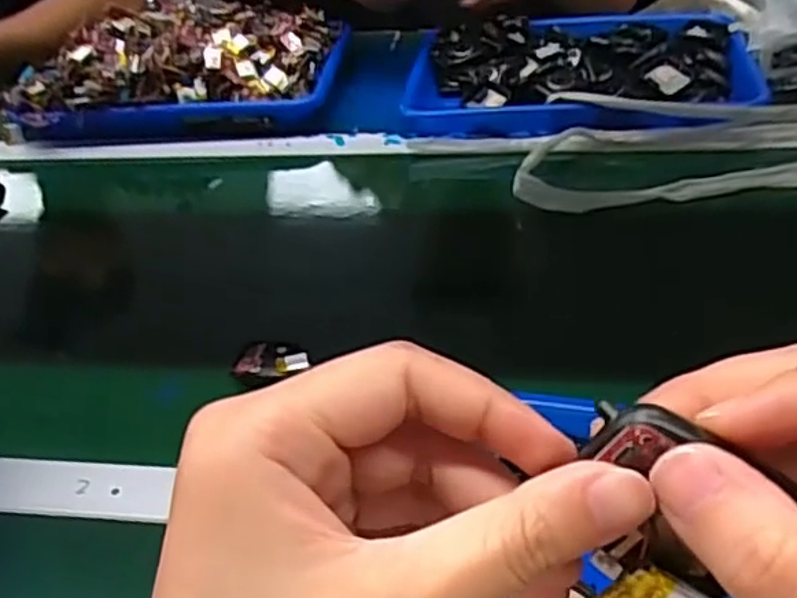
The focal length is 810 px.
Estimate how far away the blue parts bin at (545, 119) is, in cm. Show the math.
Edges: (404, 87), (757, 61)
Real span ≈ 34.6 cm
Span in pixels = √((757 − 404)² + (87 − 61)²) = 354 px
Distance = focal length × real span ÷ span in pixels = 810 × 34.6 ÷ 354 = 79.2 cm
